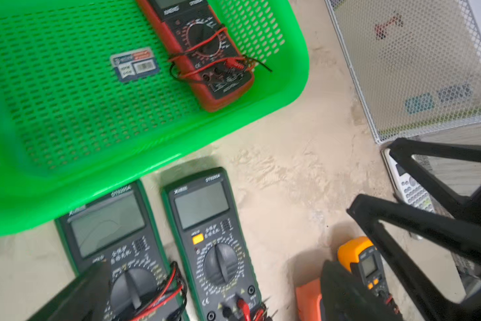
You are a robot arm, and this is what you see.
Input: In this image, is the black multimeter at [197, 199] narrower than 0.15 metres? Return JSON.
Output: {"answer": true}
Input: Report the depth value at the orange multimeter at [208, 59]. (Unit: m) Return JSON.
Output: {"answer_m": 0.279}
